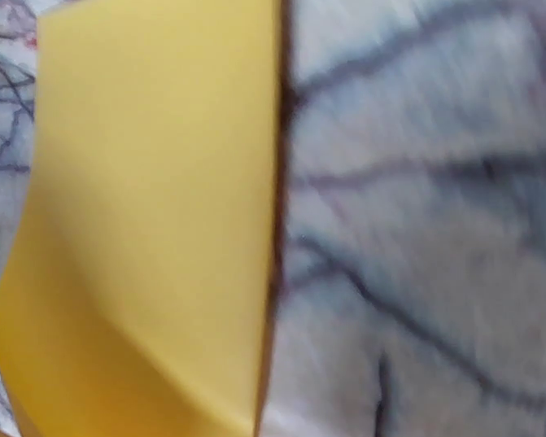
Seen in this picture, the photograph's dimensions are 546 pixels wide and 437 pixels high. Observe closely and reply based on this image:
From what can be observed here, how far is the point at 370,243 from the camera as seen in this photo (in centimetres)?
9.8

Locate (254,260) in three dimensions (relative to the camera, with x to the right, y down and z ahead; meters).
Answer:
(-0.004, 0.009, 0.113)

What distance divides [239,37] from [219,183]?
3.2cm

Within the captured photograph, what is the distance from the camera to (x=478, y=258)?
3.38 inches

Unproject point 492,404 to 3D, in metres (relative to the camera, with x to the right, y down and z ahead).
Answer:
(0.039, 0.030, 0.084)

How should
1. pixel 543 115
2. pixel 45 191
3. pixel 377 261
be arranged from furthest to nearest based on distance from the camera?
pixel 45 191, pixel 377 261, pixel 543 115

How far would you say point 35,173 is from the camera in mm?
159

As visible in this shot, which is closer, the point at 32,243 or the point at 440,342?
the point at 440,342

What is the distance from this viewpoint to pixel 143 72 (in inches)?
5.05

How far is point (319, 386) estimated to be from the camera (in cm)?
10.6

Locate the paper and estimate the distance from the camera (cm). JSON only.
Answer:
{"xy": [161, 244], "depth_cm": 12.8}

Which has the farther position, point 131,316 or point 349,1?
point 131,316

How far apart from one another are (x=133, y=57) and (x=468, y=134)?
0.085m

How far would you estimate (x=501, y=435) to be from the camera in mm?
83

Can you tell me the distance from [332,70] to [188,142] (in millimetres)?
39

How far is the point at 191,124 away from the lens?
0.395 ft

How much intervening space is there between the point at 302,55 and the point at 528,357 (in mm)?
68

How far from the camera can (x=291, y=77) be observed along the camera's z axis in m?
0.105
